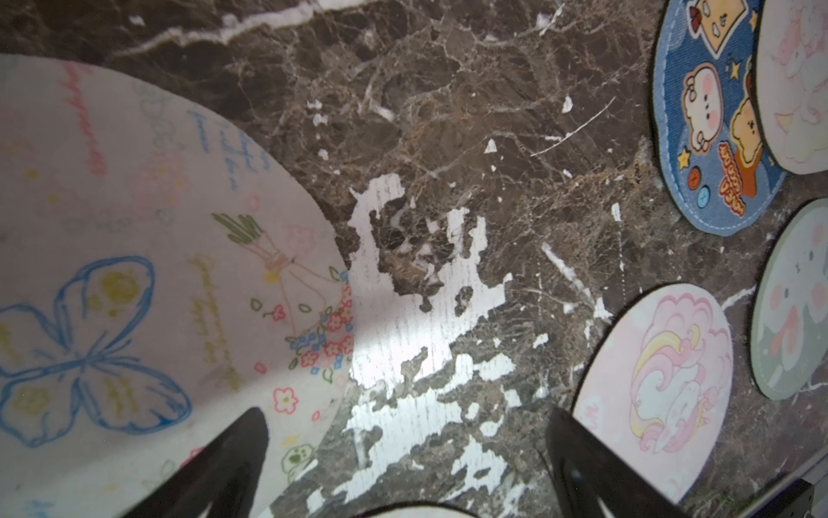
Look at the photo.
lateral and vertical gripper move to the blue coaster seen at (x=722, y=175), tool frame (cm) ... 22 to the right, 4 up
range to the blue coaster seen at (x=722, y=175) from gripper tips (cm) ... 27
